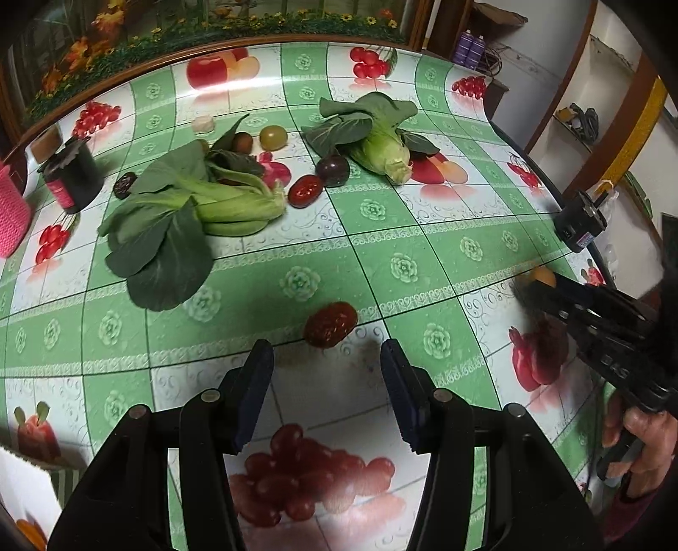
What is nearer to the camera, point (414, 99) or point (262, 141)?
point (262, 141)

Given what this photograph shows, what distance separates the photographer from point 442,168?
0.236 meters

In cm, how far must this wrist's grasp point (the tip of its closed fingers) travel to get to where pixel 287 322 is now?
2.5

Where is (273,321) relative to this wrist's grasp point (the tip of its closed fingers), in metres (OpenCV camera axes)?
(-0.028, -0.011, 0.008)

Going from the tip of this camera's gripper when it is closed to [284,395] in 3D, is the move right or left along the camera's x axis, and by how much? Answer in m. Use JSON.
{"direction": "left", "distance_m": 0.020}

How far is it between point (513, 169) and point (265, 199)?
0.346 metres

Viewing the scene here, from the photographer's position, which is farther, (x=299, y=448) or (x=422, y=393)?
(x=299, y=448)

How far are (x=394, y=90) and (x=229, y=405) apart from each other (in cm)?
39.8

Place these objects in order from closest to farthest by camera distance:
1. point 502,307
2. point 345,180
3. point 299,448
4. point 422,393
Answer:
point 422,393, point 299,448, point 502,307, point 345,180

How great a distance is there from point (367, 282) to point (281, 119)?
213 millimetres

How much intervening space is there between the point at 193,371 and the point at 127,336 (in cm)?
5.1

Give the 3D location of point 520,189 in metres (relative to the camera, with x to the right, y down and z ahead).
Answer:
(0.248, -0.113, 0.252)

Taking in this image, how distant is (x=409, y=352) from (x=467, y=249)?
0.101m

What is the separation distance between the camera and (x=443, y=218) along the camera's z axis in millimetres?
196

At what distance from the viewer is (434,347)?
141 mm

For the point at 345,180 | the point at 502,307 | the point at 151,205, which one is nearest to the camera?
the point at 151,205

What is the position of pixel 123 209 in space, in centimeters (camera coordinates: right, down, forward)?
(-13.5, -4.6, 13.1)

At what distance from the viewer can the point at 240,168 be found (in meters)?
0.160

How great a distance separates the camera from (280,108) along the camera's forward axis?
0.844 ft

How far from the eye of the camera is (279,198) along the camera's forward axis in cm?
15.8

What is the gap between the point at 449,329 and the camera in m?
0.147

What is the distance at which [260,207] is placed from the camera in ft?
0.488

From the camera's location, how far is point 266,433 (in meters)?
0.109

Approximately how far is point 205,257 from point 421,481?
0.175m

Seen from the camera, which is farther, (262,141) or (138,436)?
(262,141)

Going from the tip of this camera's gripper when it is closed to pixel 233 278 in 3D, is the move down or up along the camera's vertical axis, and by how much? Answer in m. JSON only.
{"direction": "up", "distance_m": 0.034}

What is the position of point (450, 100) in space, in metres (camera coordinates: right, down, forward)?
(0.200, -0.285, 0.313)
